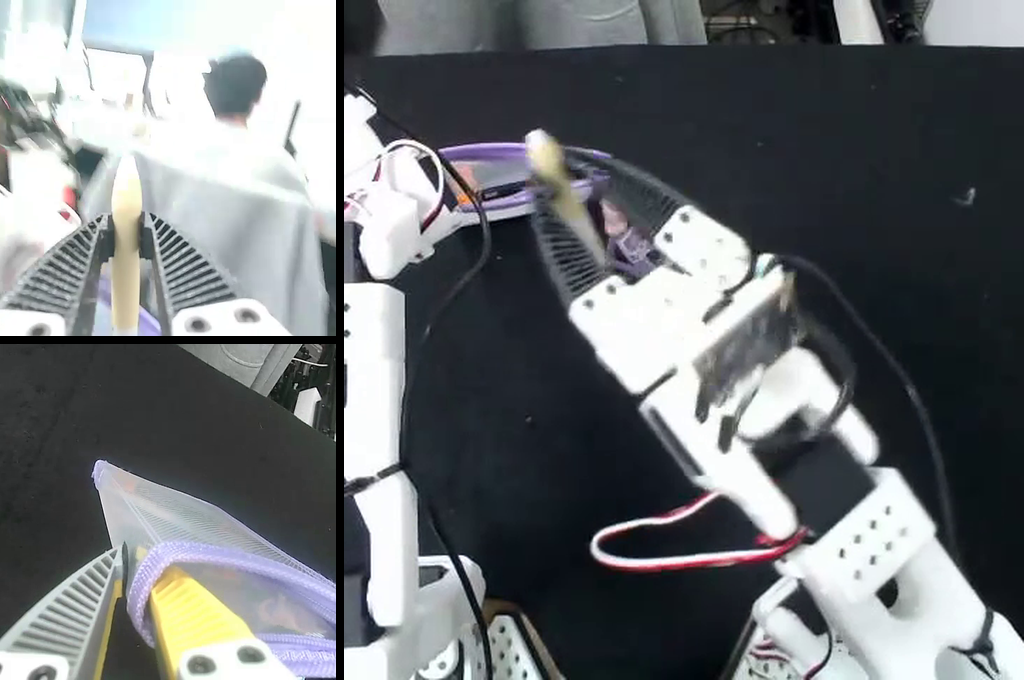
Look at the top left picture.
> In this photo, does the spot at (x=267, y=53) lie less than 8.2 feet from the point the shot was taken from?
Yes
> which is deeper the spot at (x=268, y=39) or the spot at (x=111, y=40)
The spot at (x=111, y=40)
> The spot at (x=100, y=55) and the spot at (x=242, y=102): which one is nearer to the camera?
The spot at (x=242, y=102)
